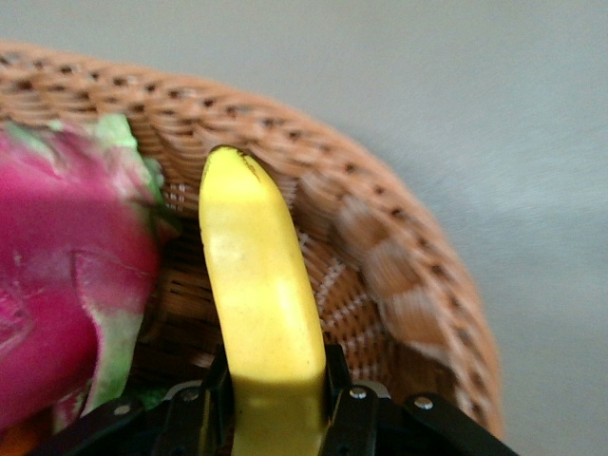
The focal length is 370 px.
depth from camera for the spot at (2, 230)
Answer: 116 mm
At what distance from the camera does the banana @ (252, 275) appear?
Answer: 128 mm
Give the pixel coordinates of the dragon fruit.
Answer: (56, 275)
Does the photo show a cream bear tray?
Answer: no
